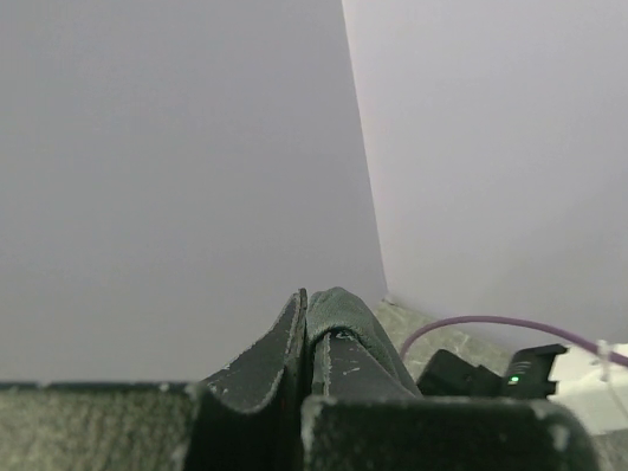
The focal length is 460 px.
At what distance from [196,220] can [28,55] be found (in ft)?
0.90

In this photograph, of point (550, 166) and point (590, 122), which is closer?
point (590, 122)

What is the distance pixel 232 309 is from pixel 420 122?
0.44 meters

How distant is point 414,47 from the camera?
70.9 centimetres

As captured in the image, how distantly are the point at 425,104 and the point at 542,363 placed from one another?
47.4cm

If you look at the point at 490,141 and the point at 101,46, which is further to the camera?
the point at 490,141

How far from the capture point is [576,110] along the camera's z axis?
587mm

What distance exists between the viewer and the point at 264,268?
30.60 inches

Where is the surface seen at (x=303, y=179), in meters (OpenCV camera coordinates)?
(-0.017, -0.095, 0.794)

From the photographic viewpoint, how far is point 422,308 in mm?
997

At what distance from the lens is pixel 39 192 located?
1.716ft

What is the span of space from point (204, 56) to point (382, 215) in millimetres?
475

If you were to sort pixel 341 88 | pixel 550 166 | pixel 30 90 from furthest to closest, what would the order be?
pixel 341 88 > pixel 550 166 > pixel 30 90

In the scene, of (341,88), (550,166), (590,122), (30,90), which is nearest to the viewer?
(30,90)

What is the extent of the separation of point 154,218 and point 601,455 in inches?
28.19

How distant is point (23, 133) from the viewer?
0.50 meters

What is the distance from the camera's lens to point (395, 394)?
76mm

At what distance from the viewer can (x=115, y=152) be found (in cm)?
57.0

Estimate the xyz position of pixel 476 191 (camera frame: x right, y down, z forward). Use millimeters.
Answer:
(269, -73, 756)

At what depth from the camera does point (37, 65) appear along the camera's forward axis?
493mm

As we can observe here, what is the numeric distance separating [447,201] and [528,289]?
0.20 metres

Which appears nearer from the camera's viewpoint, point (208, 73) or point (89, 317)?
point (89, 317)

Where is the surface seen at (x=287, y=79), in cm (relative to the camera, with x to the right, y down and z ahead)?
(-3.9, -24.0, 72.5)
